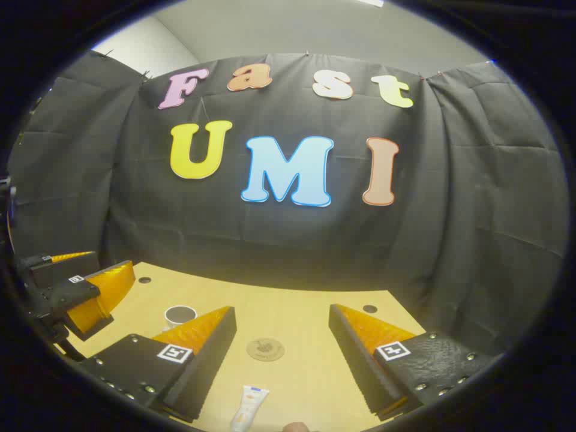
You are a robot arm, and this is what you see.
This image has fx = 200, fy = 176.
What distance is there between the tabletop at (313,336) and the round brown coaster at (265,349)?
About 14 cm

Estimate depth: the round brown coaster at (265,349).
About 37 cm

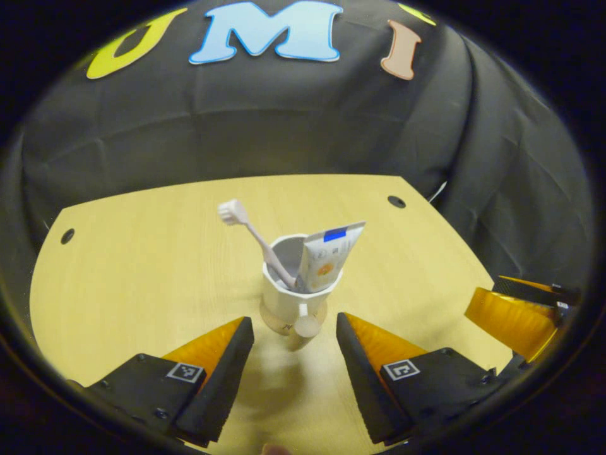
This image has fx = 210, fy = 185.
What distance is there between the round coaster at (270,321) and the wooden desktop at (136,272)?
About 25 cm

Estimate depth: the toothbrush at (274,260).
About 18 cm

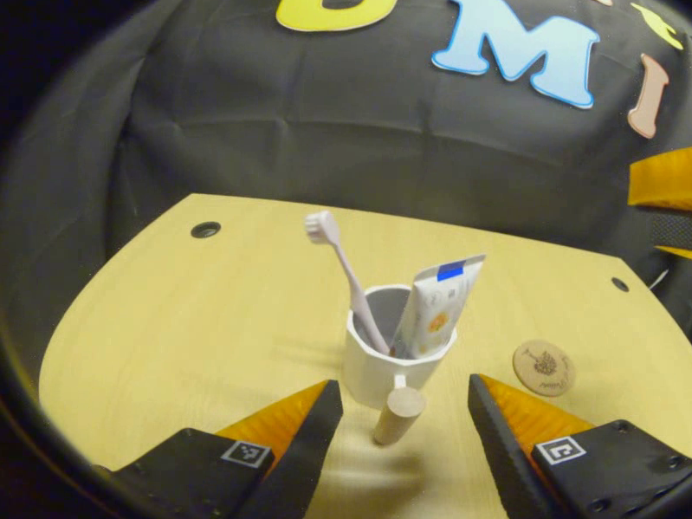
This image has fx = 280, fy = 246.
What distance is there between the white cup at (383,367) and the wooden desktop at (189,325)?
About 26 cm

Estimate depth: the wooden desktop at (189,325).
About 31 cm

